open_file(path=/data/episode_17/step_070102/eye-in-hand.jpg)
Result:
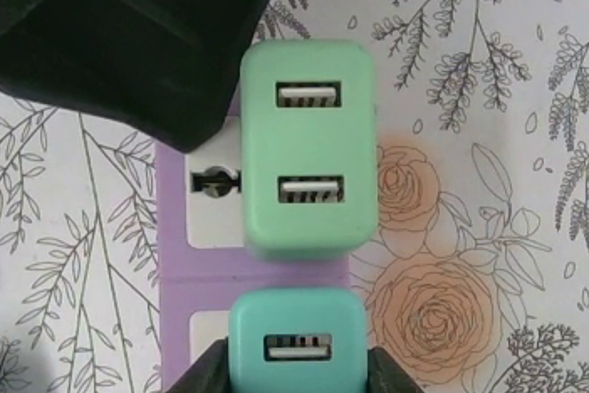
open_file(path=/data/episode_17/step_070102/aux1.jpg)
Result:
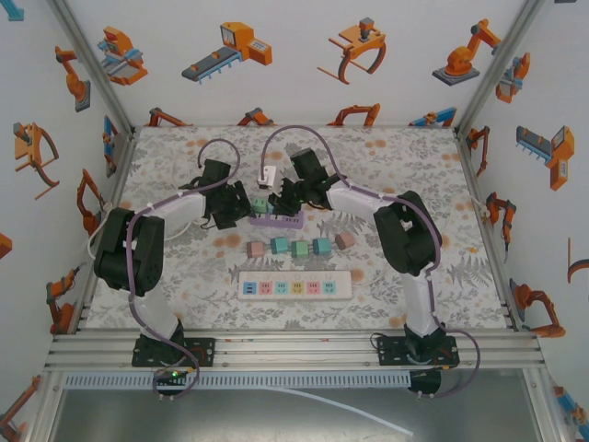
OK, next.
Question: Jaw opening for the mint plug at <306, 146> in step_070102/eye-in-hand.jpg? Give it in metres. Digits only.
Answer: 0.025

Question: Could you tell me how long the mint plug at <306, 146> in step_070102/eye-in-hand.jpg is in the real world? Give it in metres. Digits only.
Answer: 0.040

